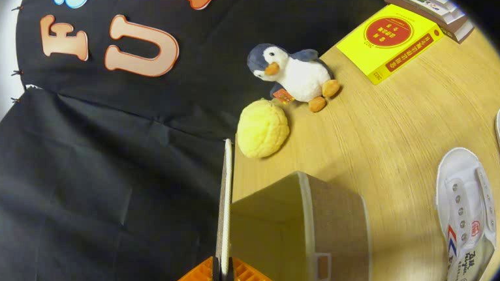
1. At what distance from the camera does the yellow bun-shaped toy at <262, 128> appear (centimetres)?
51.8
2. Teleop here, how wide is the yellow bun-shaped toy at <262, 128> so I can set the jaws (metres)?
0.140
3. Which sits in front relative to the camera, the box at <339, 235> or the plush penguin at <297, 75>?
box
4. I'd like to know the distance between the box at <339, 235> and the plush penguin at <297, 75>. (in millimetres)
398
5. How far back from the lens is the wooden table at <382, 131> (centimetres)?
30.1
